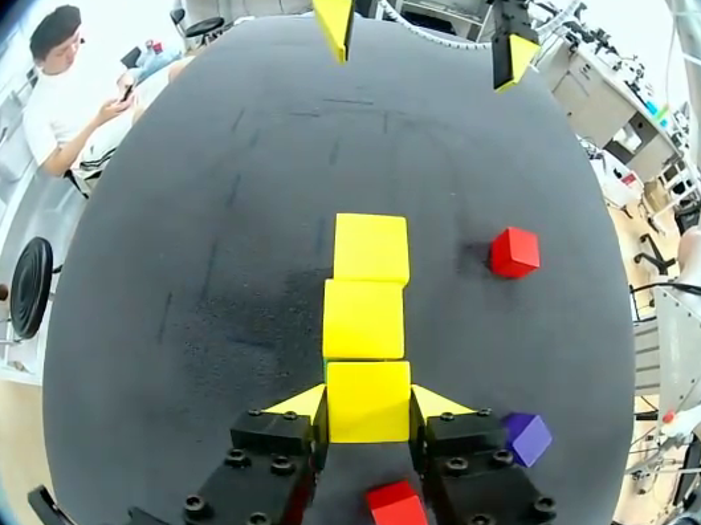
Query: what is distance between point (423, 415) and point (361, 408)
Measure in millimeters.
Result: Best guess: 24 millimeters.
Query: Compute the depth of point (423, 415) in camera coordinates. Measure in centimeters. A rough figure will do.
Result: Depth: 8 centimeters.
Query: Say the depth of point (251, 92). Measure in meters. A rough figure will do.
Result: It's about 0.29 meters away.
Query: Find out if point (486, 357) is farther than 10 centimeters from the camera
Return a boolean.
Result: True
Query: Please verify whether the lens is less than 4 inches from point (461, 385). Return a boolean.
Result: False
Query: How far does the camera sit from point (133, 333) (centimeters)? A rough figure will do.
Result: Depth: 17 centimeters.
